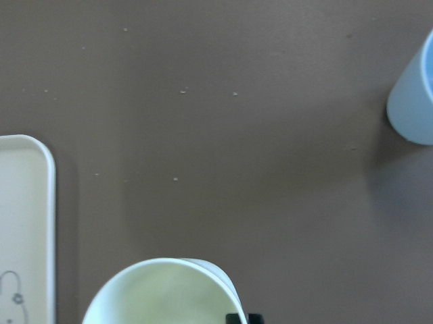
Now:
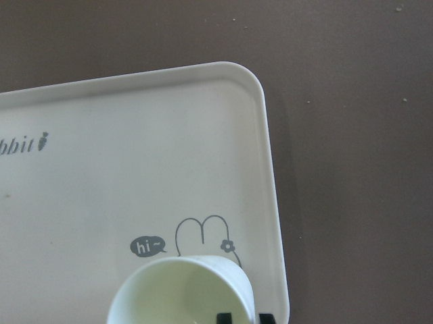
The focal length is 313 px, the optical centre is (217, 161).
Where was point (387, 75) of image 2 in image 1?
[164, 154]
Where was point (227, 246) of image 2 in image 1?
[17, 299]
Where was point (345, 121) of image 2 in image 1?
[124, 194]
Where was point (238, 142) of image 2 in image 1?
[35, 207]
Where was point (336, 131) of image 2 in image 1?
[116, 203]
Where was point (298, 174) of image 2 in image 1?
[81, 240]
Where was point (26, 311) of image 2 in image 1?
out of view
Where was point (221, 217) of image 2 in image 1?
[15, 273]
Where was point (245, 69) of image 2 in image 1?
[39, 144]
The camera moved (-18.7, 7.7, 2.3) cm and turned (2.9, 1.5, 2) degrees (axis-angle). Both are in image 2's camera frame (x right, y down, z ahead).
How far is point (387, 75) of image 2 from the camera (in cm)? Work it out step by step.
Same point in image 1: (164, 154)
Lens distortion: small
Without the rotation = (164, 154) rotated by (-2.9, -1.5, -2) degrees = (156, 172)
Shift in x = 156 - 387 = -231 px
Pixels from centre = 156 - 217 = -61 px
Depth = (focal length * move right - pixels from centre * move ahead) / shift = (313 * (-18.7) - (-61) * 2.3) / (-231) = (-5853.1 - (-140.3)) / (-231) = -5712.8 / (-231) = 24.7 cm
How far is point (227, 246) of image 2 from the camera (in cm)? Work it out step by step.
Same point in image 1: (17, 299)
Lens distortion: small
Without the rotation = (17, 299) rotated by (-2.9, -1.5, -2) degrees = (6, 328)
Shift in x = 6 - 227 = -221 px
Pixels from centre = 6 - 217 = -211 px
Depth = (focal length * move right - pixels from centre * move ahead) / shift = (313 * (-18.7) - (-211) * 2.3) / (-221) = (-5853.1 - (-485.3)) / (-221) = -5367.8 / (-221) = 24.3 cm
